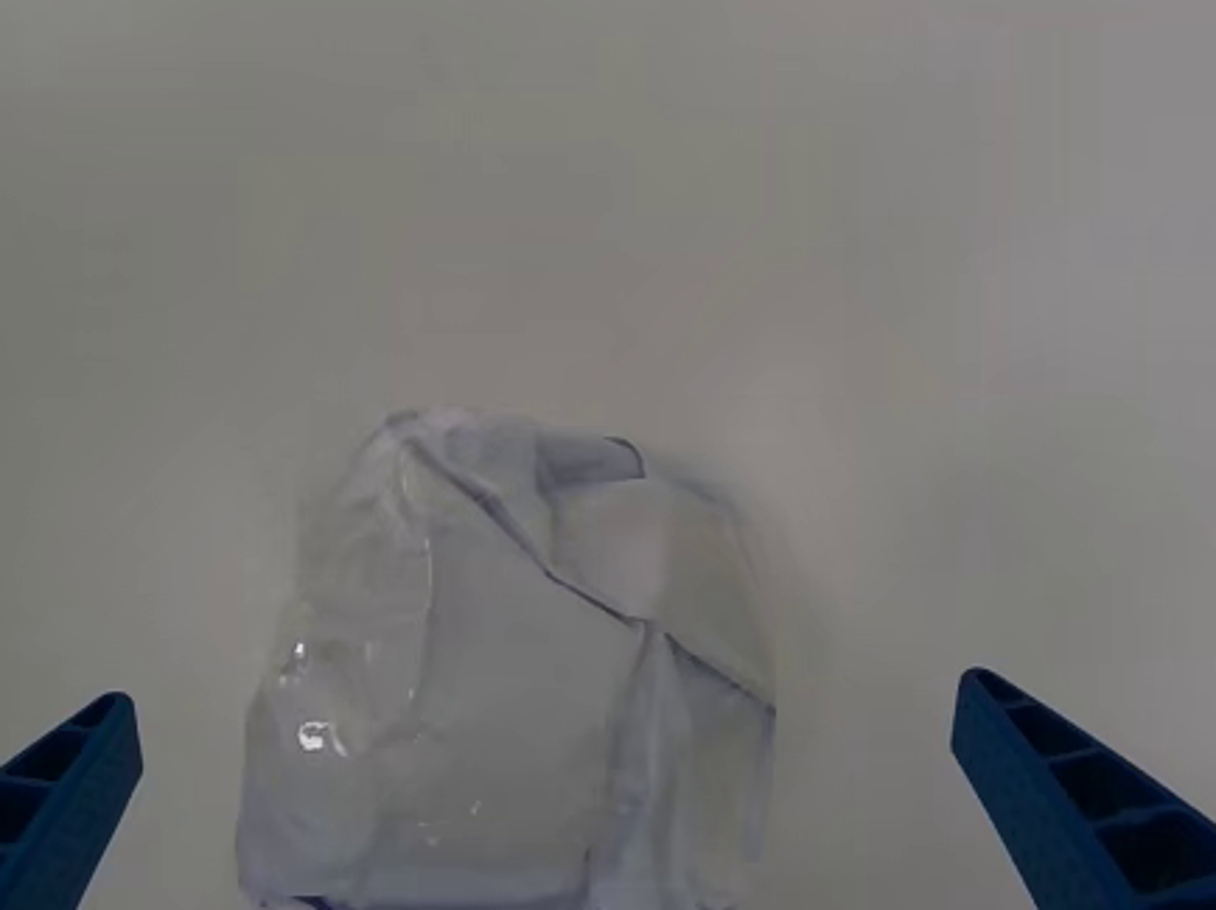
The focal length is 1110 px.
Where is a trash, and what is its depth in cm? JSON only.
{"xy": [514, 735], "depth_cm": 11.9}
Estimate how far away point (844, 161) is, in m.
0.198
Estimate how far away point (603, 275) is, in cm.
19.6
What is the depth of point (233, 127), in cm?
20.4
